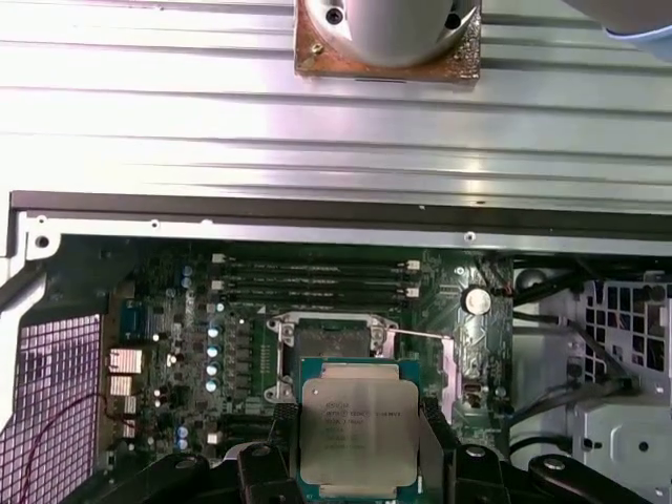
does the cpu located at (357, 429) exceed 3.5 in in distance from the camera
yep
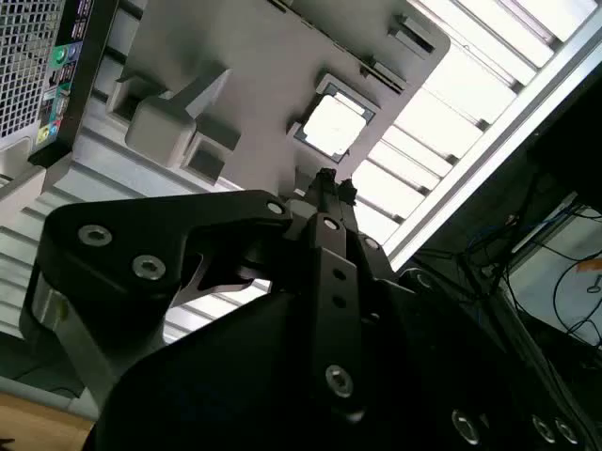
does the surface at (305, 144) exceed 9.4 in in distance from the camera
yep
